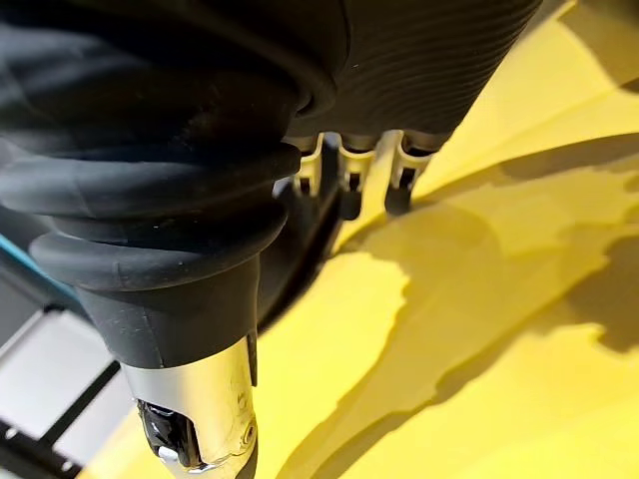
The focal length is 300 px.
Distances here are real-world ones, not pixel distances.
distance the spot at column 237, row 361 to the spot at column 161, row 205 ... 4.9 cm
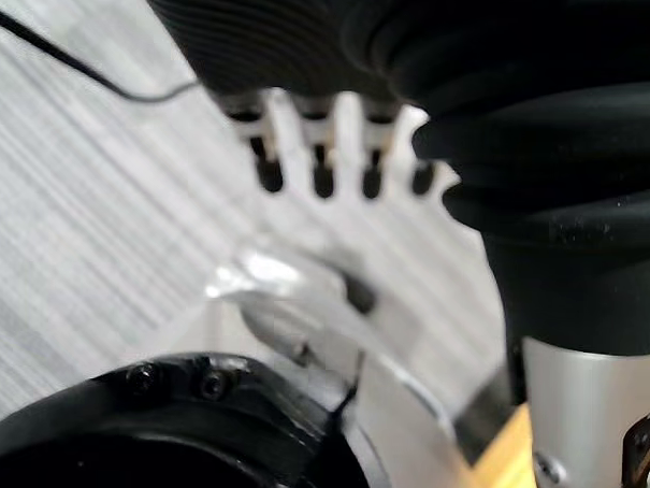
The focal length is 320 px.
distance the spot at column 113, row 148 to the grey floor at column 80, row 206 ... 10.5 cm
